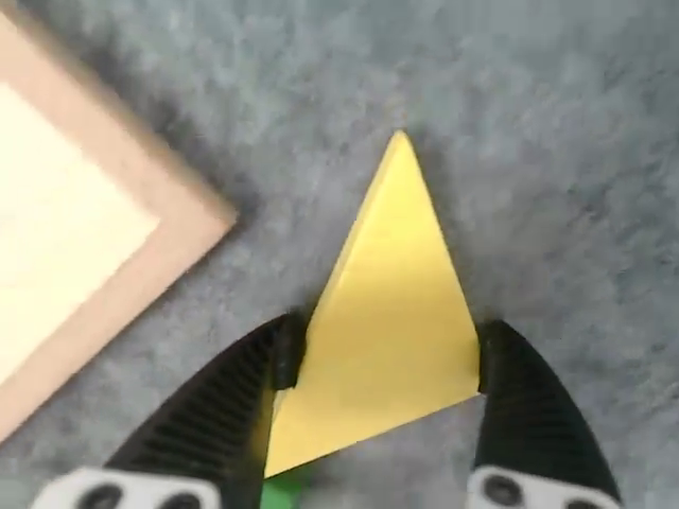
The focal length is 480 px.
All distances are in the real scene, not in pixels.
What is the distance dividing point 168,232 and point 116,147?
0.058ft

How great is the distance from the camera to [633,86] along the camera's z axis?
9.0 centimetres

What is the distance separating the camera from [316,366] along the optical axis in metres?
0.112

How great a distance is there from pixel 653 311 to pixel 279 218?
0.289ft

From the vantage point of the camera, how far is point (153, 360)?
0.119 metres

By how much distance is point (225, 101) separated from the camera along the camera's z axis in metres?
0.092

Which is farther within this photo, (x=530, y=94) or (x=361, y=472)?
(x=361, y=472)

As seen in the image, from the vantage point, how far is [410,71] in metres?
0.089

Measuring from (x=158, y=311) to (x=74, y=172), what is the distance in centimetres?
3.6

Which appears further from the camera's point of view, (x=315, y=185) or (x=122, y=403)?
(x=122, y=403)

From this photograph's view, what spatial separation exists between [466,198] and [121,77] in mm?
71

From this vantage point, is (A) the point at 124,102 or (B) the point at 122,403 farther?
(B) the point at 122,403

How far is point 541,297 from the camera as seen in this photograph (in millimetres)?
110

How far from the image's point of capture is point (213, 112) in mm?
92

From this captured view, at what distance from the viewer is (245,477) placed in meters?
0.083

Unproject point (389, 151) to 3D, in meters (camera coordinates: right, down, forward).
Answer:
(0.008, -0.020, 0.094)

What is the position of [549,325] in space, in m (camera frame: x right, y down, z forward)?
(0.047, 0.016, 0.113)

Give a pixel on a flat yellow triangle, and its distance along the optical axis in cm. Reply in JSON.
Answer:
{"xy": [386, 265], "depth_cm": 10.0}
